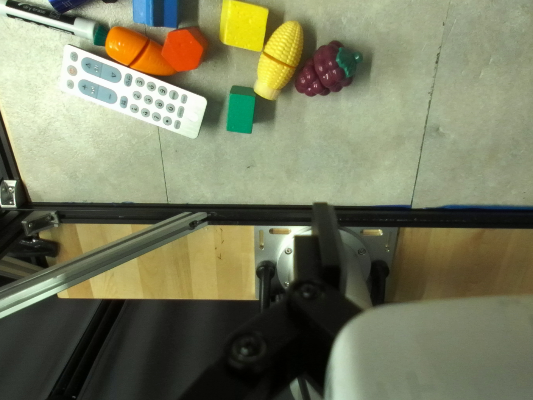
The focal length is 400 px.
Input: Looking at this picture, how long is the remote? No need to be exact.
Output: 149 millimeters
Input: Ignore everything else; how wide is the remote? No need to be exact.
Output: 47 millimeters
